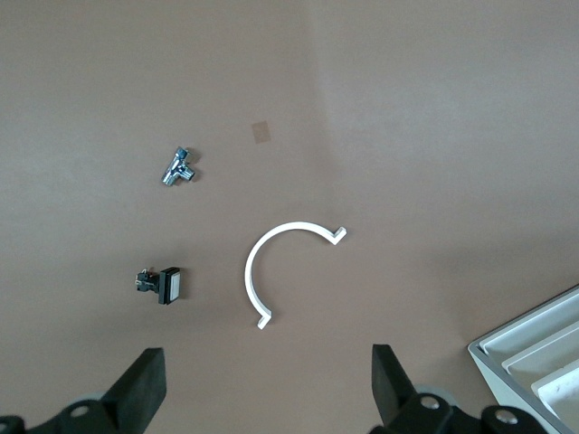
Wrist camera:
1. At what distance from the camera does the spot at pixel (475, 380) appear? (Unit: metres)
0.571 metres
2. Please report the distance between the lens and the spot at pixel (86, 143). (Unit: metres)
0.518 metres
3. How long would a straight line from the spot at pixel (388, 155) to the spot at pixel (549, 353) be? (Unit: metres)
0.353 metres
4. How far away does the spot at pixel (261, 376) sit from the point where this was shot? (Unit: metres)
0.562 metres
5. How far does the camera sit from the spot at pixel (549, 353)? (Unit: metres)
0.475 metres
